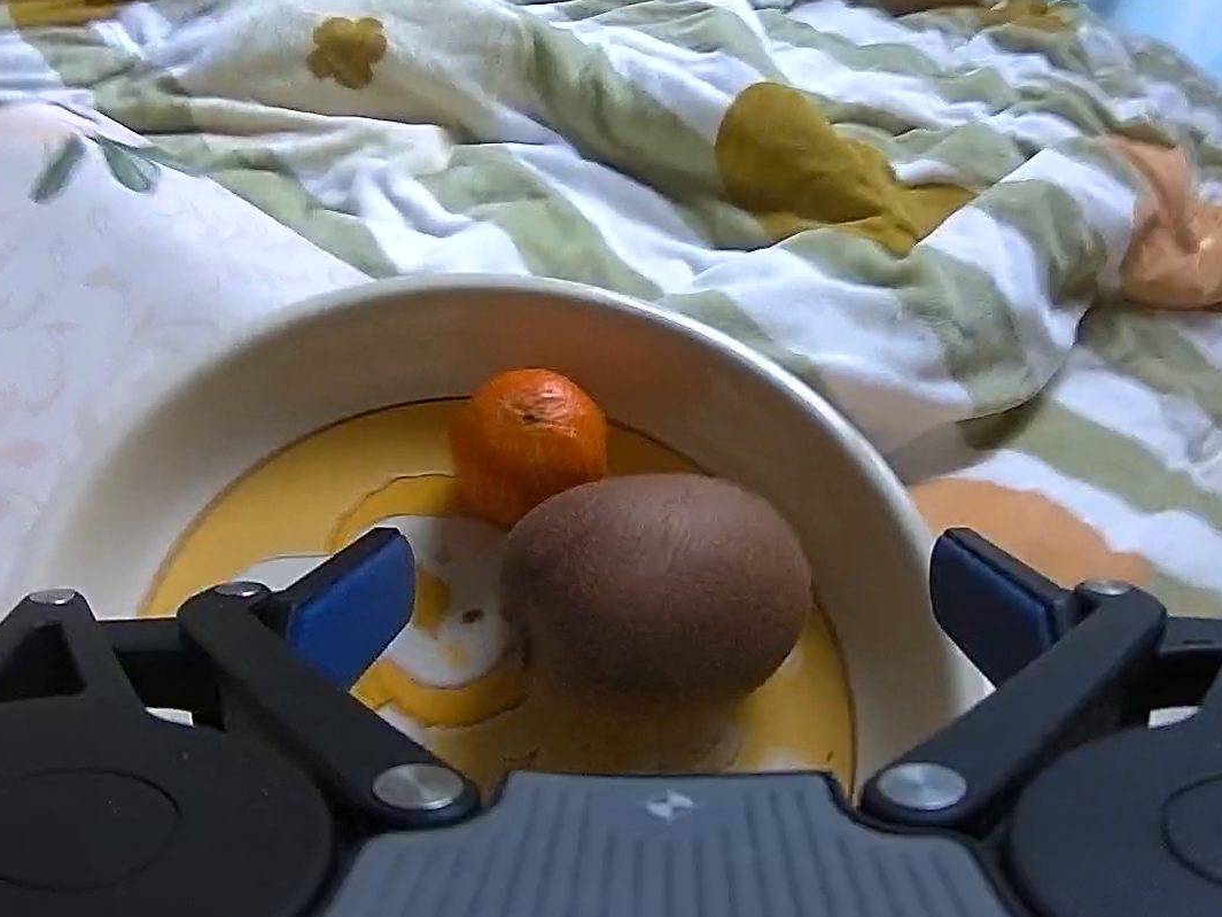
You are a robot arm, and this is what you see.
Tell me: the kiwi at 638,585 or the bowl, which is nearer the camera?
A: the kiwi B: the bowl
Answer: A
the kiwi at 638,585, width
A: 23.3 cm B: 5.9 cm C: 11.7 cm
Answer: B
